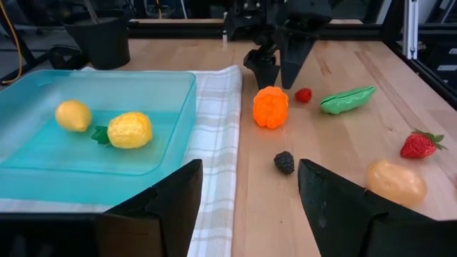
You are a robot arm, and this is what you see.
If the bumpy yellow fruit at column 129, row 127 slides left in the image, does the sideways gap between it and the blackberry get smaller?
No

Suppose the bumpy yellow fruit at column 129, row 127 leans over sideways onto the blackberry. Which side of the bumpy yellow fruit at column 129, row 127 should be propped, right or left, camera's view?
Right

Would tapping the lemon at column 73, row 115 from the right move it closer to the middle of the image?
No

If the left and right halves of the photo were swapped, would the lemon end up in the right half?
Yes

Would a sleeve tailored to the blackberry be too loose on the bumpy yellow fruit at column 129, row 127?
No

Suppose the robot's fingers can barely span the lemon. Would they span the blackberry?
Yes

